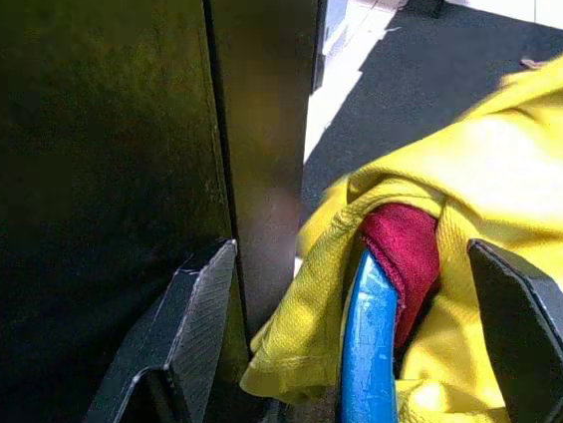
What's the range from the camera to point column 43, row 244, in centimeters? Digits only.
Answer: 7.5
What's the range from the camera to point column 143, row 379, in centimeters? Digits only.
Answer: 6.8
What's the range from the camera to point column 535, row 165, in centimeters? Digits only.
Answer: 13.0
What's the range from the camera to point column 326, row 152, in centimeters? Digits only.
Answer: 89.8
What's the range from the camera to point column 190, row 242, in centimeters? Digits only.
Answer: 12.5
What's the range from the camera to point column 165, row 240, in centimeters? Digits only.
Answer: 10.9
